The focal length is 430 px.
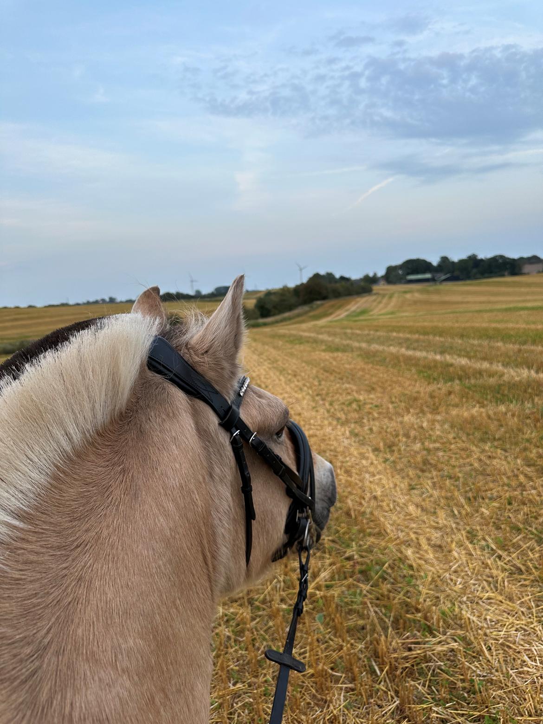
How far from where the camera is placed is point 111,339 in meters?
1.30

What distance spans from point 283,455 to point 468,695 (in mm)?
2350

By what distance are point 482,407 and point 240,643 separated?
303 inches

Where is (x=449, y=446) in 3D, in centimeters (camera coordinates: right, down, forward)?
(309, 147, 744)

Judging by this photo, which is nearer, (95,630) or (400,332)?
(95,630)

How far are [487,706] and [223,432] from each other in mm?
2801

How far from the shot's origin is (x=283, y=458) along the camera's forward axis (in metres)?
2.01

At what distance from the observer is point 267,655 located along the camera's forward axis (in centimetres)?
174

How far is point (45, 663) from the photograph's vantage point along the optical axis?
92cm

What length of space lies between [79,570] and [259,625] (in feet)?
10.8

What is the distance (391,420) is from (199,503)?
27.6 ft

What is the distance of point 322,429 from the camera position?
9031mm

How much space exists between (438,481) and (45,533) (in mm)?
6123

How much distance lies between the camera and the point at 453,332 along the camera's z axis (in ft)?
76.1

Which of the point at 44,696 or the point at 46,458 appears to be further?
the point at 46,458

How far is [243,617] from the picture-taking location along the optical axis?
12.5 feet

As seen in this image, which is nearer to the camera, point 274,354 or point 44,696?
point 44,696

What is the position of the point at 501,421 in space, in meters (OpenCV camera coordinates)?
(4.50, 1.16, 8.37)

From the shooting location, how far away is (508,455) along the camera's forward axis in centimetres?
683

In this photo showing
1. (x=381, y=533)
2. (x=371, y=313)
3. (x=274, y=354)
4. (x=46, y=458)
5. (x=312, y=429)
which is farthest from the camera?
(x=371, y=313)

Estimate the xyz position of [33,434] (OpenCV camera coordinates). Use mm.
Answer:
(-626, 191, 1124)

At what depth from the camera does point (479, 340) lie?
19.4 meters

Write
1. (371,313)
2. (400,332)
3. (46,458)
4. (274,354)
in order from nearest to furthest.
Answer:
(46,458), (274,354), (400,332), (371,313)
